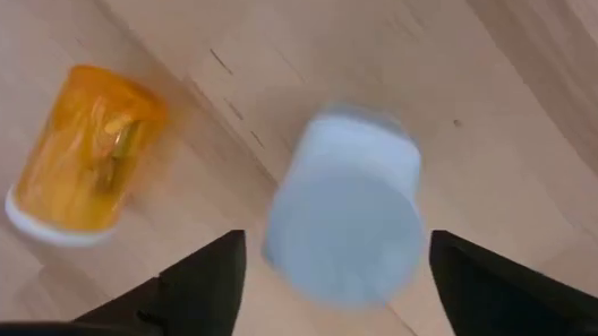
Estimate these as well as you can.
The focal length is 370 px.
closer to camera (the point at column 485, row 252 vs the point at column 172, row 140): The point at column 485, row 252.
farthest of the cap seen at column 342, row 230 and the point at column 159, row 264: The point at column 159, row 264.
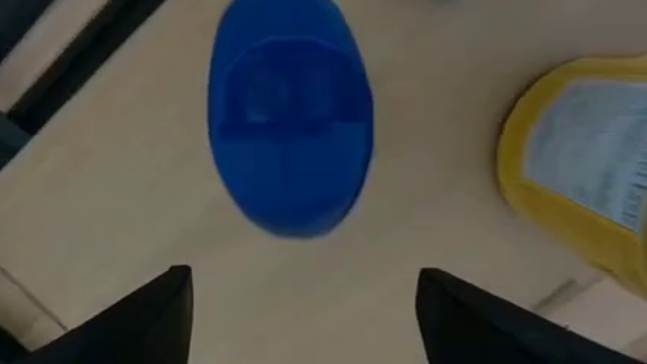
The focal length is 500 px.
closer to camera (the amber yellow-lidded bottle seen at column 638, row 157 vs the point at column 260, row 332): The amber yellow-lidded bottle seen at column 638, row 157.
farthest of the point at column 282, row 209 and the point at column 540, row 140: The point at column 540, row 140.
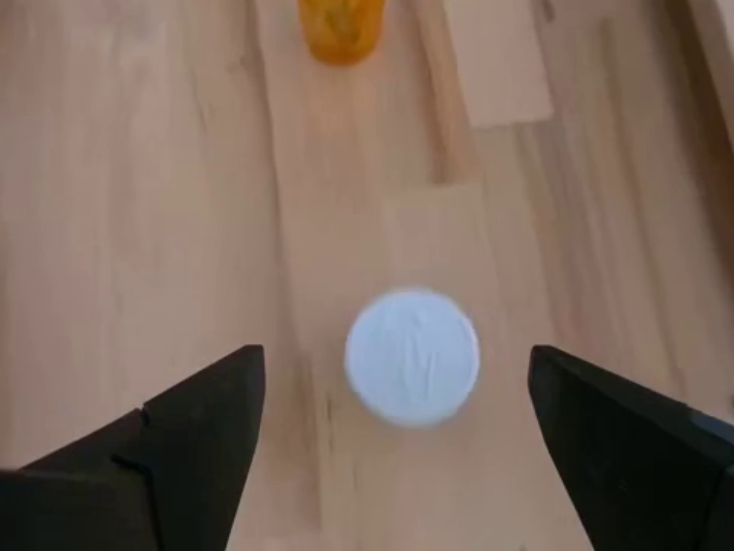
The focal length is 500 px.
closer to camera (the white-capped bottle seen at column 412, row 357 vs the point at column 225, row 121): The white-capped bottle seen at column 412, row 357.
